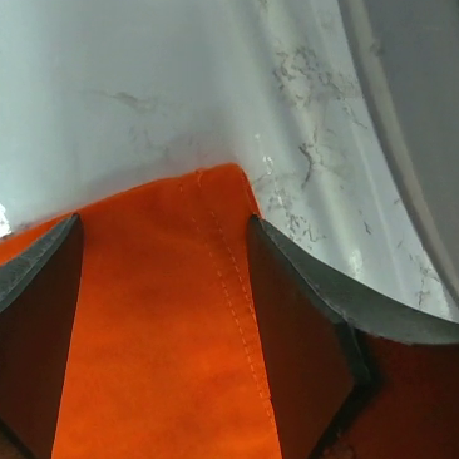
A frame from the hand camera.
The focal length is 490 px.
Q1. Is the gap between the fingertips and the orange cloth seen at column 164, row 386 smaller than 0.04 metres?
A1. No.

